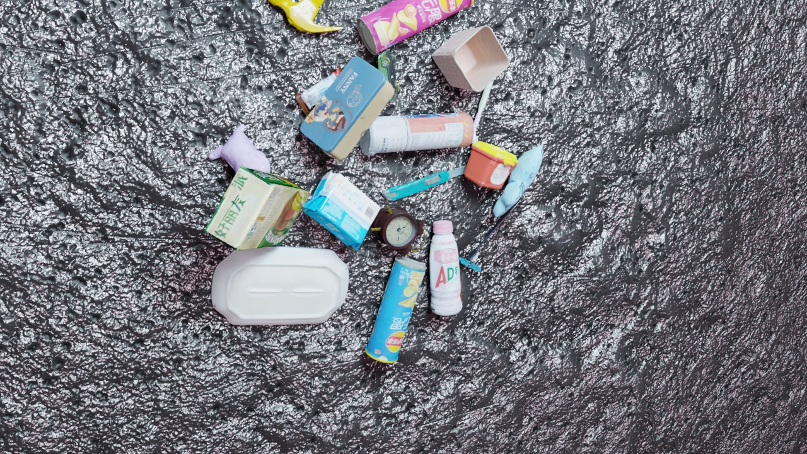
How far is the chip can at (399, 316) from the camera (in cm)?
119.4
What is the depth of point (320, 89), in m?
1.02
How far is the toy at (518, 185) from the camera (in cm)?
121.0
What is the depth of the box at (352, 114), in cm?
102.5
